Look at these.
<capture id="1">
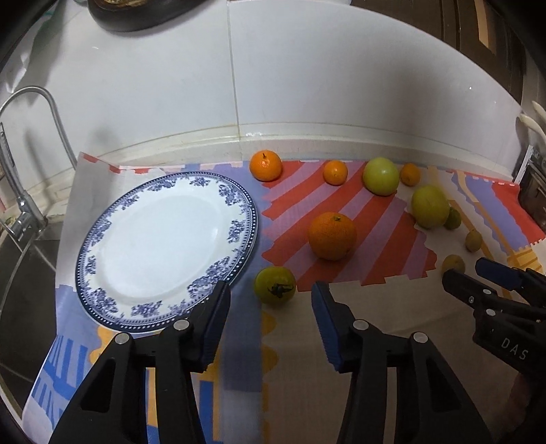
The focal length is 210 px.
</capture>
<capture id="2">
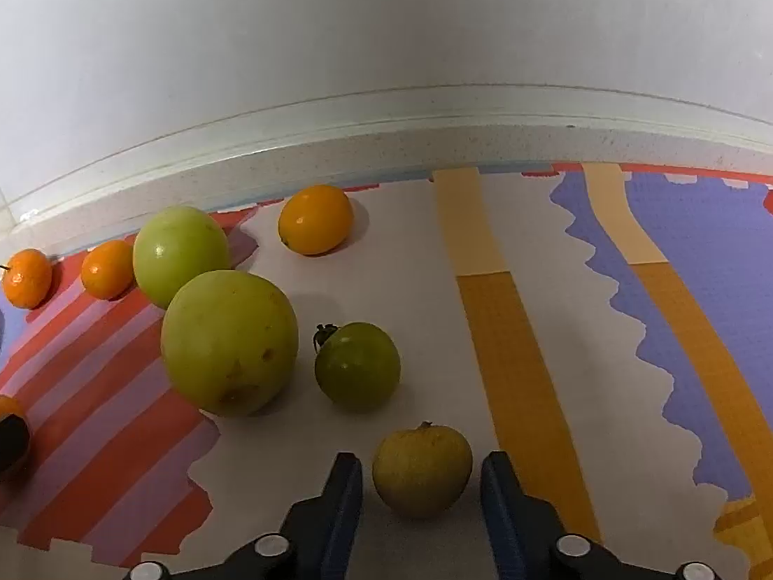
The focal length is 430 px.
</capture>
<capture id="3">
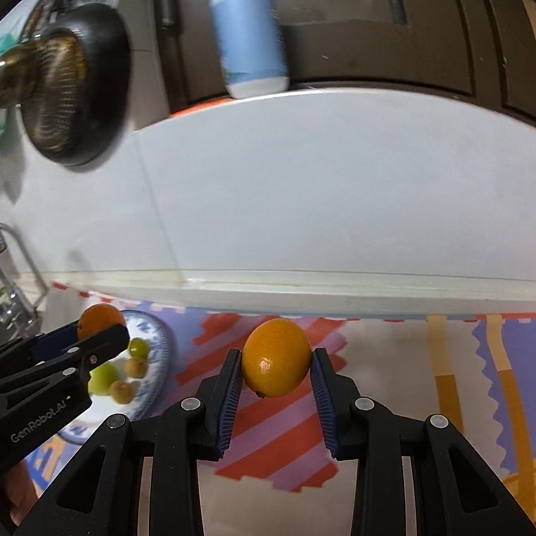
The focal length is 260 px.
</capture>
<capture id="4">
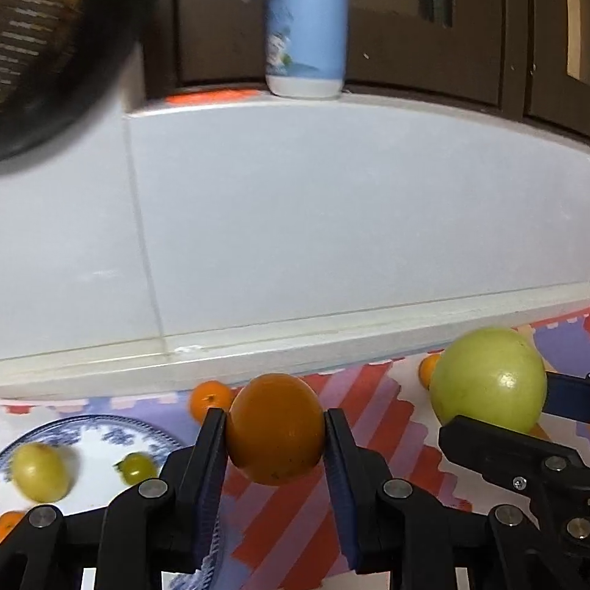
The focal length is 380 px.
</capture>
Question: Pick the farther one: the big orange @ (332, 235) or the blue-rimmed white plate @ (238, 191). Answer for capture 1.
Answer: blue-rimmed white plate

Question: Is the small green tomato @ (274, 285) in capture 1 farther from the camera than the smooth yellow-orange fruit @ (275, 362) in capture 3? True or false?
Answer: true

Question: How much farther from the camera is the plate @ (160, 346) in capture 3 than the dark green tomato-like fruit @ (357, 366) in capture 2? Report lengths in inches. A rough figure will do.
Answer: 6

